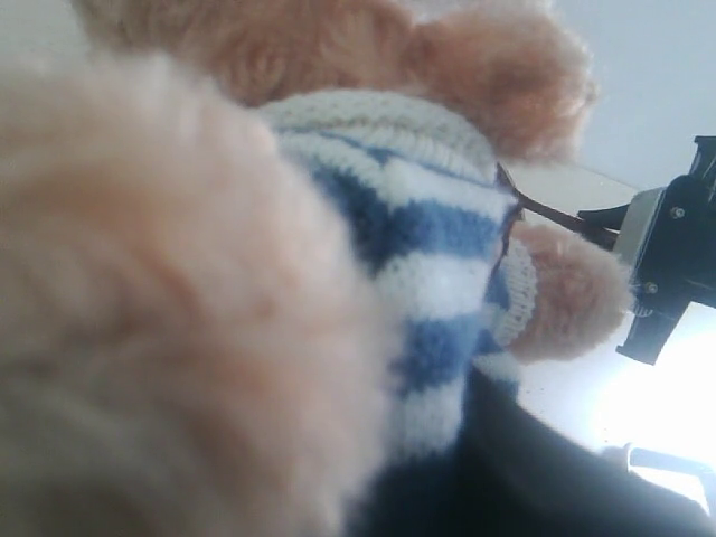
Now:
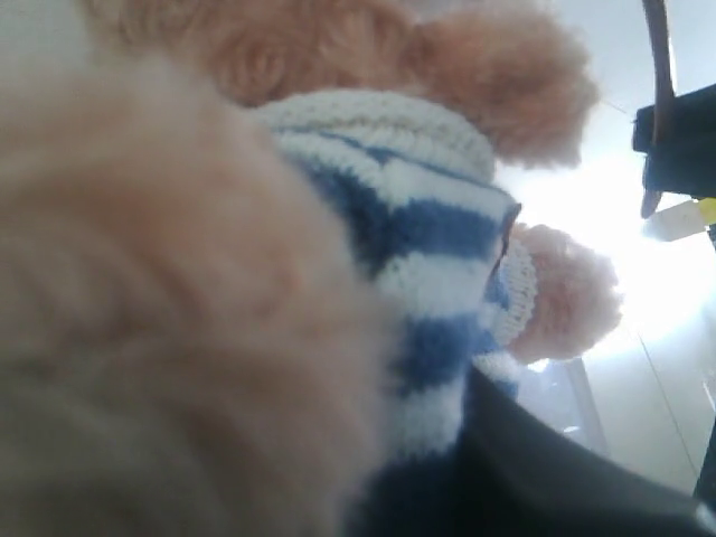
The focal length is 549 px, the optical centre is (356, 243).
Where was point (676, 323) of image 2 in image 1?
out of view
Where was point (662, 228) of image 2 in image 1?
out of view
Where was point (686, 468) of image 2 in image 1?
out of view
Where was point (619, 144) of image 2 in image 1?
out of view
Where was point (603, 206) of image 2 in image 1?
out of view
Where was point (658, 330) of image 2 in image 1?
out of view
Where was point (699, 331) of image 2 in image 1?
out of view
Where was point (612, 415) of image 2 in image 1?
out of view
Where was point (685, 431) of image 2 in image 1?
out of view
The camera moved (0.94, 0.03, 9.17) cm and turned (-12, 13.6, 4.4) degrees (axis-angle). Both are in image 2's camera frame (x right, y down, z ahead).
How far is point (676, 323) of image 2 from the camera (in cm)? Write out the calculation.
In image 1: out of view, so can't triangulate
Estimated depth ≈ 99.4 cm
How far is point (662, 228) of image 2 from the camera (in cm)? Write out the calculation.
In image 1: out of view, so can't triangulate
Estimated depth ≈ 122.9 cm
